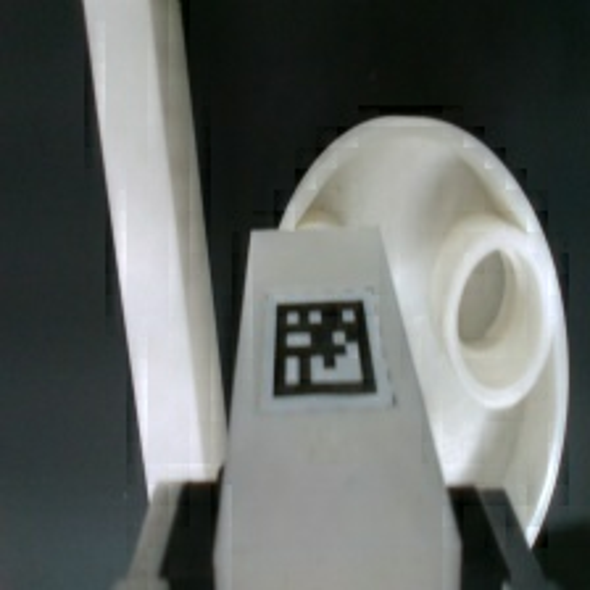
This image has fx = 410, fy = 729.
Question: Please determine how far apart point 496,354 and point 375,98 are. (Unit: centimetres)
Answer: Roughly 6.7 cm.

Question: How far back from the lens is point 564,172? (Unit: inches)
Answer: Depth: 6.0 in.

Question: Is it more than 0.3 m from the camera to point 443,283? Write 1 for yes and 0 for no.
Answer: 0

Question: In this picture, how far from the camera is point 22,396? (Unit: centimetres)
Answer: The depth is 17.6 cm.

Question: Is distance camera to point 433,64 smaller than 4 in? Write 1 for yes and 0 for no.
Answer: 0

